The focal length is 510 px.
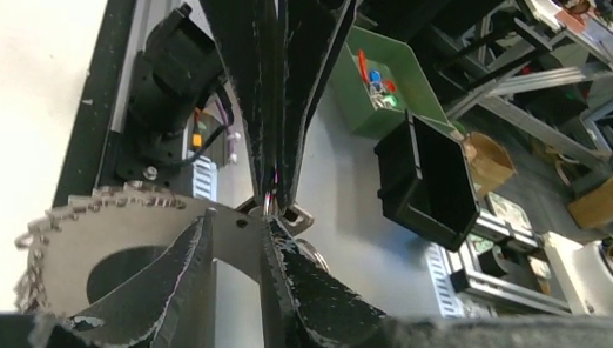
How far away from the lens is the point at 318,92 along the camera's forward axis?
0.158m

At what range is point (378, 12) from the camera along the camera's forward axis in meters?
2.220

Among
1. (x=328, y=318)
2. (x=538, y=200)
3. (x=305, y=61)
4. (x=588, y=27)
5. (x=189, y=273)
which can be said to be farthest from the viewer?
(x=538, y=200)

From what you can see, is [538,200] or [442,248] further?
[538,200]

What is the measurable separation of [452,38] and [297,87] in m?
1.987

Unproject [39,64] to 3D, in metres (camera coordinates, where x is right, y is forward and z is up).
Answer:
(-0.275, 0.491, 0.113)

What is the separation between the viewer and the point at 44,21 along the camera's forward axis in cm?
52.7

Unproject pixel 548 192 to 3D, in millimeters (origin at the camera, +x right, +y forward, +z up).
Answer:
(1558, 3515, -116)

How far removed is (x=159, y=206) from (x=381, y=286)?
497 mm

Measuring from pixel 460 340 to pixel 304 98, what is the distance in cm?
12.5

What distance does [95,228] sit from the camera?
17.0 cm

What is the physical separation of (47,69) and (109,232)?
40.0 centimetres

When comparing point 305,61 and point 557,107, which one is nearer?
point 305,61

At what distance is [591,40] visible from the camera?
2671 mm

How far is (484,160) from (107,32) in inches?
87.10

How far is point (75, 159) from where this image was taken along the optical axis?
0.461m

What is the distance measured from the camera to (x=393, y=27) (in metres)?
2.068

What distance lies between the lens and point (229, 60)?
146 mm

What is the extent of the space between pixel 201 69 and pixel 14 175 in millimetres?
191

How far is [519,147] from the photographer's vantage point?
3.594 metres

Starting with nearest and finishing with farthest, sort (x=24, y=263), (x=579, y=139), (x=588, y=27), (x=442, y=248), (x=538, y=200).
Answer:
(x=24, y=263) < (x=442, y=248) < (x=588, y=27) < (x=538, y=200) < (x=579, y=139)

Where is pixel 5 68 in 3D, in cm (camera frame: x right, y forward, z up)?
(-29.5, 46.3, 10.3)

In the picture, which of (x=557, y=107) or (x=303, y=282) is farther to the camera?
(x=557, y=107)
